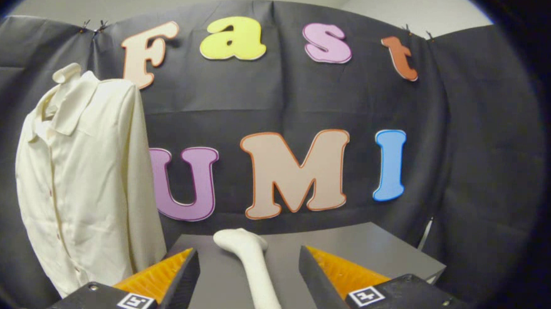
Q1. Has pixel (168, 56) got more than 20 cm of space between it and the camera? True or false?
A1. True

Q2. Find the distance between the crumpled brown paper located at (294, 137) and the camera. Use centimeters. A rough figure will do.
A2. Not found

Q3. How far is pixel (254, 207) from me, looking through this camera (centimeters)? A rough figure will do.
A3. 64

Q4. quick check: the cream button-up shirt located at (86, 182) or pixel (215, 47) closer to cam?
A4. cream button-up shirt located at (86, 182)

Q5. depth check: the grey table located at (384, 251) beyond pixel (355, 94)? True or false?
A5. False

